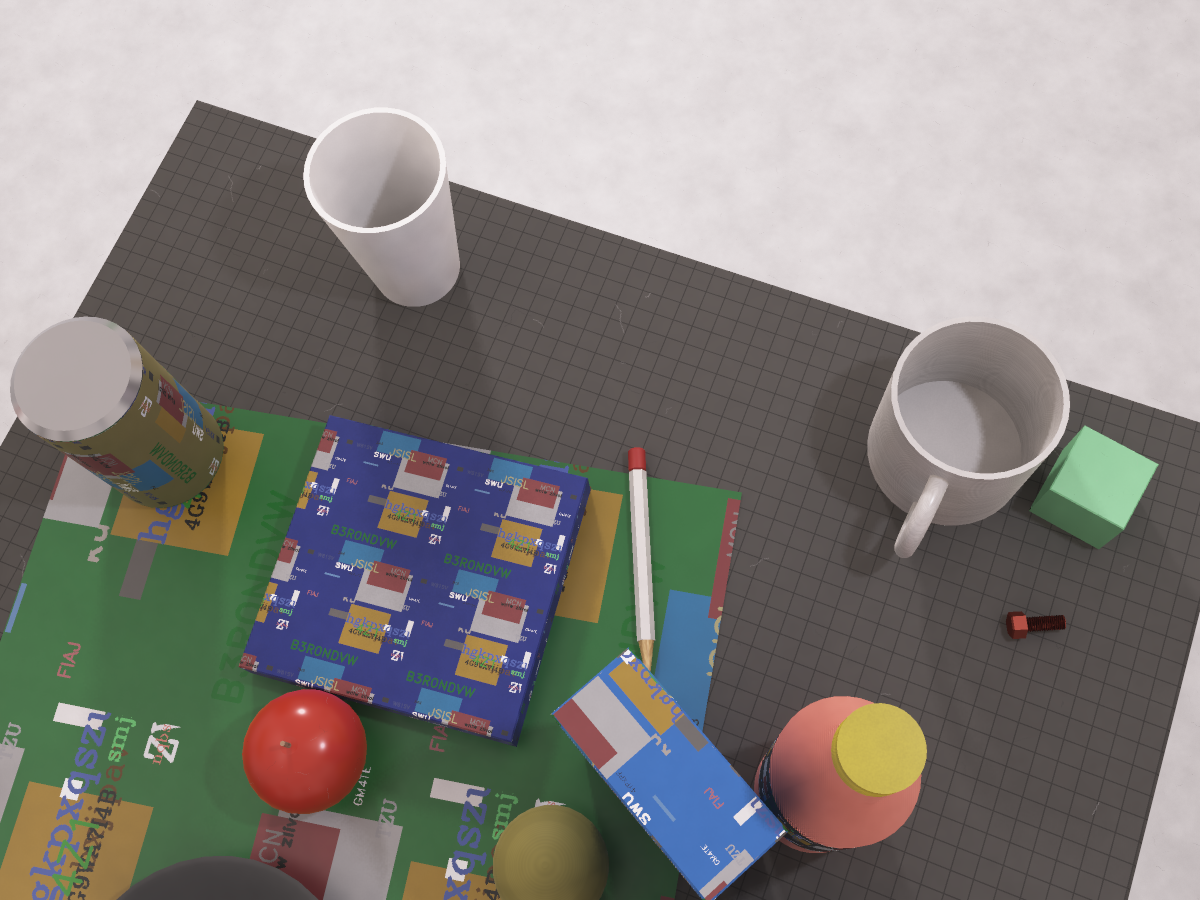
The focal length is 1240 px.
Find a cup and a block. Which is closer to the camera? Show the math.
Cup: at (385, 189), depth ≈ 71.4 cm
Block: at (1093, 487), depth ≈ 63.8 cm
Comparison: 63.8 < 71.4
Closer to the camera: block
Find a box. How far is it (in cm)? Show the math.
Pixel: (669, 775)
Edge pixels: (587, 682), (747, 868)
Size in the image = √((747 − 587)² + (868 − 682)²) = 245 px
Real size ≈ 9.0 cm
Depth = focal length × real size / size in the image = 1240 × 9.0 / 245 = 45.6 cm
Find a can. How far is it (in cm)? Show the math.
Pixel: (116, 412)
Edge pixels: (74, 459), (163, 367)
Size in the image = √((163 − 74)² + (459 − 367)²) = 128 px
Real size ≈ 6.2 cm
Depth = focal length × real size / size in the image = 1240 × 6.2 / 128 = 60.1 cm
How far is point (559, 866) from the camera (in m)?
0.58
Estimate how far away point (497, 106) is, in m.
1.85
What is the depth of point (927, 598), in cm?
66.6
